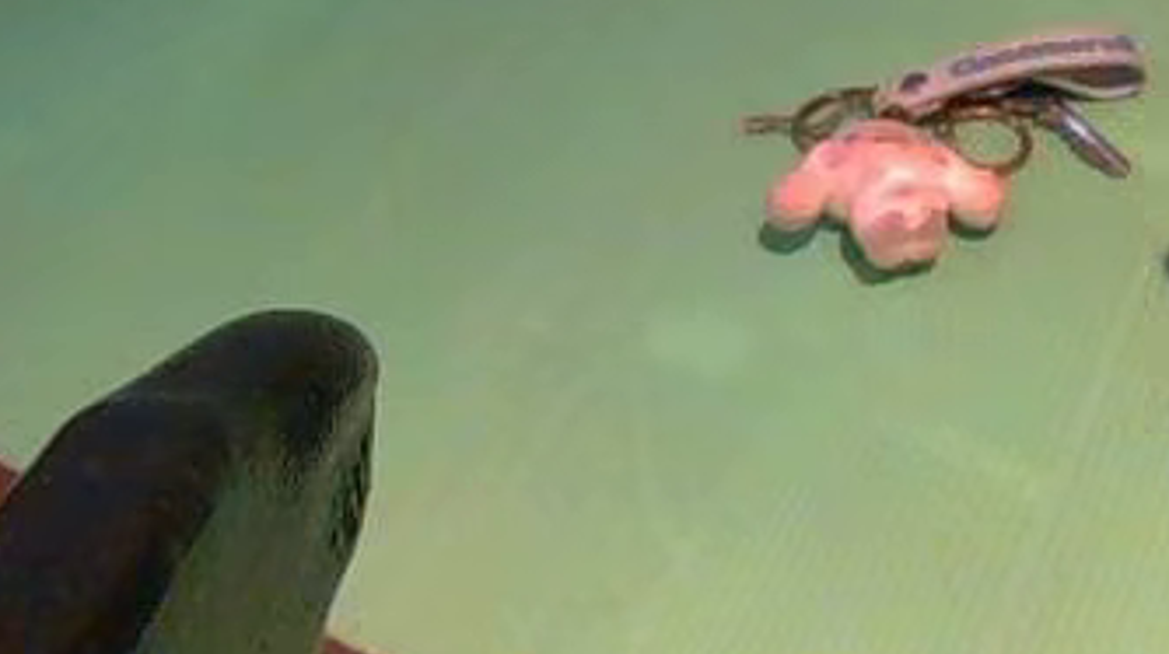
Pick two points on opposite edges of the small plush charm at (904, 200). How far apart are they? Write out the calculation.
True size ≈ 4.4 cm
Edge pixels: (803, 161), (979, 230)
Size in pixels = √((979 - 803)² + (230 - 161)²) = 189 px
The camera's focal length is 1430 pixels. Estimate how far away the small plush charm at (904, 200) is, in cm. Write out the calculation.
Depth = focal length · true size / size in pixels = 1430 · 4.4 / 189 = 33.3 cm
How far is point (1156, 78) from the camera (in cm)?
35.6
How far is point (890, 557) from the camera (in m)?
0.281
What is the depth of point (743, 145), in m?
0.357
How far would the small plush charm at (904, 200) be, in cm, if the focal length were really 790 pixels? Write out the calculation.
Depth = focal length · true size / size in pixels = 790 · 4.4 / 189 = 18.4 cm
